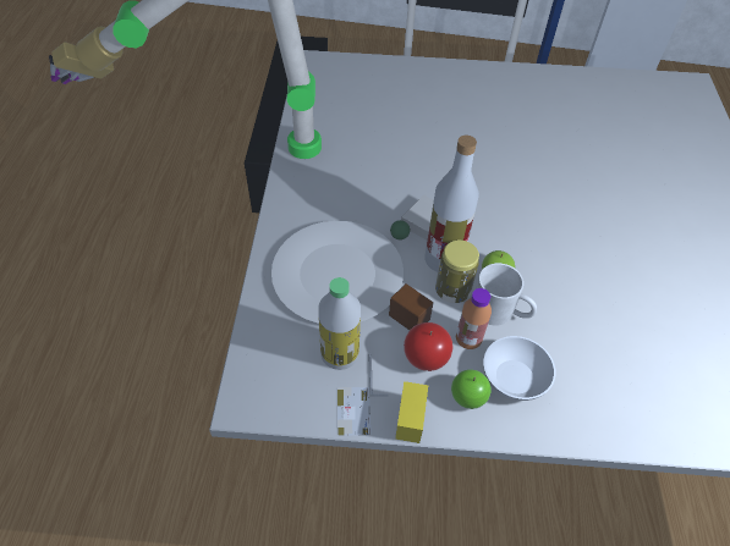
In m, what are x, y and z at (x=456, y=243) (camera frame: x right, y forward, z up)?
(0.164, 1.135, 0.052)

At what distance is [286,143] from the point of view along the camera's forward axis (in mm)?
1454

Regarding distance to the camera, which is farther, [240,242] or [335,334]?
[240,242]

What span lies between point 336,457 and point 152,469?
55.9 cm

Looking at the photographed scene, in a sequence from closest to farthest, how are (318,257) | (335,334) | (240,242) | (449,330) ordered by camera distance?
(335,334), (449,330), (318,257), (240,242)

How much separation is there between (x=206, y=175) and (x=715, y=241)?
1997mm

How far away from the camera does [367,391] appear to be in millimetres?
1077

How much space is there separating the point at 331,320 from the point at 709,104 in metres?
1.19

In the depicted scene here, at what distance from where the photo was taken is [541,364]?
109.9 cm

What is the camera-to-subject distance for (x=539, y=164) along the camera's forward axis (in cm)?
143.3

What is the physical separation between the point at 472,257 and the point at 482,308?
11.0cm

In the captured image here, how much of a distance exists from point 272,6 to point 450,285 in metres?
0.60

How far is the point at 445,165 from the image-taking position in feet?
4.67

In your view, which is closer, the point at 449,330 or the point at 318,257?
the point at 449,330

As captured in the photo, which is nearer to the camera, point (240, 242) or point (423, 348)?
point (423, 348)

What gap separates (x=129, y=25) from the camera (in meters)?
1.12

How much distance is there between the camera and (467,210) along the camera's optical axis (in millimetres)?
1100

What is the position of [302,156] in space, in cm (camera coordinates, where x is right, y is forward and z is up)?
(-13.9, 141.4, 25.9)

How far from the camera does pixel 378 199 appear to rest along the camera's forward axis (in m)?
1.35

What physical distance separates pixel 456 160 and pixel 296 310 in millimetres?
392

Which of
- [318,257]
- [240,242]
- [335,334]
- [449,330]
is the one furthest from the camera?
[240,242]

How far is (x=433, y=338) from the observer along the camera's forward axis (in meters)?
1.06

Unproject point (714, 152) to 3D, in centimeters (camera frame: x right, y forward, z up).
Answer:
(80.6, 147.3, 27.9)
